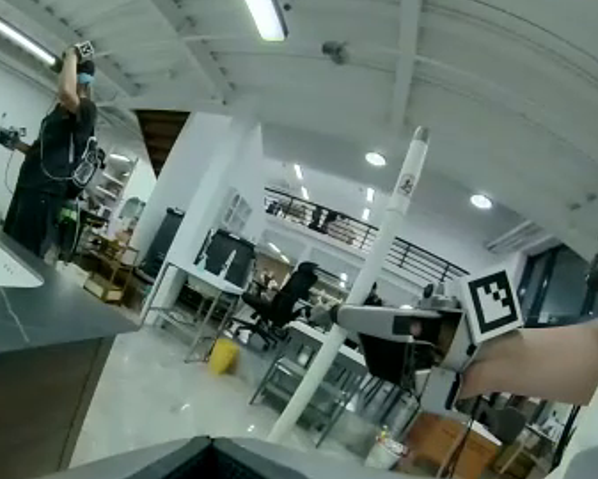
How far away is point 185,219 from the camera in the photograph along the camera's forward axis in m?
2.665

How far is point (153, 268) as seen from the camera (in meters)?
2.906

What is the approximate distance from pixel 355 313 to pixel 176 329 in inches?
111.76

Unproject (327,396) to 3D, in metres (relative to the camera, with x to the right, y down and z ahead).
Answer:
(0.324, 1.357, 2.188)

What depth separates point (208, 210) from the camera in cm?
274.2

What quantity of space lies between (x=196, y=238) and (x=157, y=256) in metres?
0.736

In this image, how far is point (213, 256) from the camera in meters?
2.809

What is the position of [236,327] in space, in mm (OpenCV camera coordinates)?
(-668, 980, 2861)

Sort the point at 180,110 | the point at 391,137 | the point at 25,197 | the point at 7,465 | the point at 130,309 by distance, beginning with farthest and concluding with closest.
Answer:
the point at 180,110 → the point at 391,137 → the point at 130,309 → the point at 25,197 → the point at 7,465

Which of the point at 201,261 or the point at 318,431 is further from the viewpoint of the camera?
the point at 201,261

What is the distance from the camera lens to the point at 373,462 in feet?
5.944

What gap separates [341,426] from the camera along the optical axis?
2.181 meters

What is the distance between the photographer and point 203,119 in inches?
135.84

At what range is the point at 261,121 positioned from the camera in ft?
10.424

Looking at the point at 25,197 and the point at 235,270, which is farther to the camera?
the point at 235,270

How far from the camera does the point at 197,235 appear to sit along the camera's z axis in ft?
8.771

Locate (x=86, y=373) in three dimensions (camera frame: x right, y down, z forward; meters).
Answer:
(-0.418, 0.259, 0.376)

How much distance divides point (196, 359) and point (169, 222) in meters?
1.774

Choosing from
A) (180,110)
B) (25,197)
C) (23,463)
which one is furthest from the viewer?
(180,110)

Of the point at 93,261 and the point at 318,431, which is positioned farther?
the point at 93,261

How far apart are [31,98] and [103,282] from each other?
359.0 cm

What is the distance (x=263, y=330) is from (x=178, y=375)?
1347 mm

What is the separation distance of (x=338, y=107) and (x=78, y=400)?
3.113m
